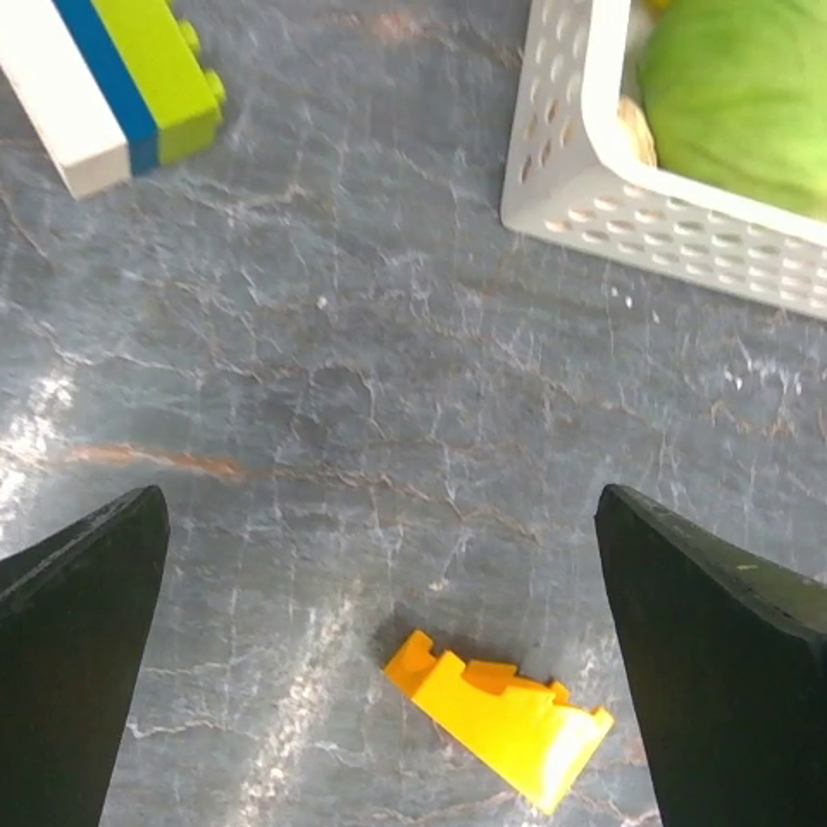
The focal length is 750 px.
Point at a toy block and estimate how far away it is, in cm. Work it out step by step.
Pixel: (509, 715)
Edge pixels: (407, 640), (583, 767)
Size in the image = √((583 - 407)² + (767 - 640)²) = 217 px
Real size ≈ 7.0 cm
Distance from the camera = focal length × real size / size in the image = 750 × 7.0 / 217 = 24.2 cm
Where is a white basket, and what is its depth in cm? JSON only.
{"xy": [590, 198], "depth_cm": 22.3}
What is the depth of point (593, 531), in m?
0.282
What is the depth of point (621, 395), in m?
0.288
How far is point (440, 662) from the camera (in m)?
0.229
